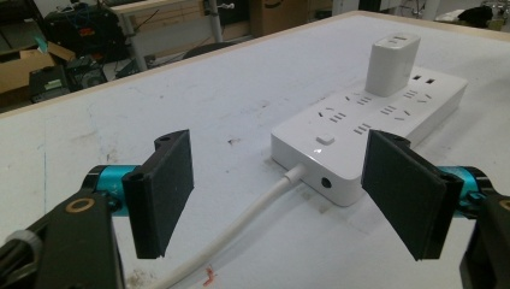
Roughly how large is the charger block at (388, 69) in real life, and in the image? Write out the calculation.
Physical size ≈ 6.0 cm
Opposite edges: (381, 95), (399, 34)
Size in the image = √((399 - 381)² + (95 - 34)²) = 64 px
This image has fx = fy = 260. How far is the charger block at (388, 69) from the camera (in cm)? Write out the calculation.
Depth = focal length · physical size / size in the image = 260 · 6.0 / 64 = 24.4 cm
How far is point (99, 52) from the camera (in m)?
2.41
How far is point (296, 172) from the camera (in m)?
0.20
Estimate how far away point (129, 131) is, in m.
0.30
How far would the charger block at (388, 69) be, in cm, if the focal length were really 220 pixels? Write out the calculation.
Depth = focal length · physical size / size in the image = 220 · 6.0 / 64 = 20.6 cm
